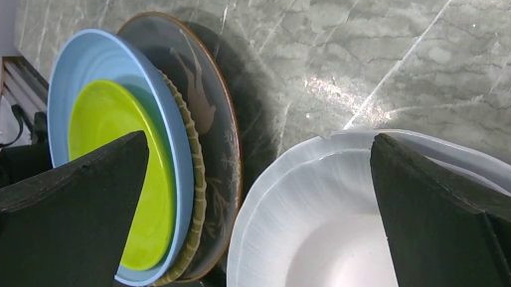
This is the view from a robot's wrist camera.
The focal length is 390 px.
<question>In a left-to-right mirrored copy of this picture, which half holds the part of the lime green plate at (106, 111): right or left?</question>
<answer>Right.</answer>
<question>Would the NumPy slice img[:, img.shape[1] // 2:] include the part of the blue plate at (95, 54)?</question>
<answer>No.</answer>
